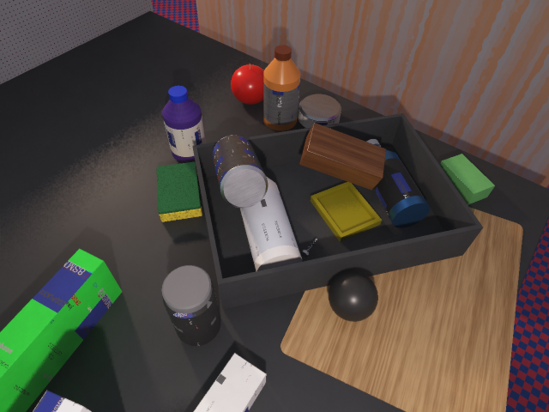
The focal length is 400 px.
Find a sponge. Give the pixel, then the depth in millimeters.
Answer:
[178, 191], 666 millimeters

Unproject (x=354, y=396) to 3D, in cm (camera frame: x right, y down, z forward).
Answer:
(10.0, 23.7, 50.1)

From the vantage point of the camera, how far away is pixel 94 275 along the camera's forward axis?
19.99 inches

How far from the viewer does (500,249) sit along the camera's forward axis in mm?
640

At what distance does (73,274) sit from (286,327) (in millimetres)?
283

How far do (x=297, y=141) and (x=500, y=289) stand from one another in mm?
394

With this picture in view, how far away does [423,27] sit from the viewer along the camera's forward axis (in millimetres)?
871

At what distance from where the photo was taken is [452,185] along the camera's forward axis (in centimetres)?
62.1

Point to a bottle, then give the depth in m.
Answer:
[270,232], 0.566 m

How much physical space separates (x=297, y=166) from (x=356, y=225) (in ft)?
0.53

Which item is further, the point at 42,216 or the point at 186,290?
the point at 42,216

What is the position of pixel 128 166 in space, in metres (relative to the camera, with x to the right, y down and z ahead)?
(-0.268, -0.073, 0.737)

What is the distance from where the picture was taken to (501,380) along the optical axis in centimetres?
51.6

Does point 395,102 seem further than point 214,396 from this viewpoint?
Yes

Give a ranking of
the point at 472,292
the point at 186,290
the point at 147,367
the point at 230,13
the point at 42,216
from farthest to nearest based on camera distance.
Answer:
the point at 230,13
the point at 42,216
the point at 472,292
the point at 147,367
the point at 186,290

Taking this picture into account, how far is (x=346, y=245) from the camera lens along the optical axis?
2.084 feet

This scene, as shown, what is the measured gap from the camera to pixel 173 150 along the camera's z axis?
73.3 centimetres

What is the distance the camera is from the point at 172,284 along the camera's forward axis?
46.3 centimetres

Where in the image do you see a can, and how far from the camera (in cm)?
(319, 111), 79.3 cm

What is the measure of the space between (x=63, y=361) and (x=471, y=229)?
1.886 ft
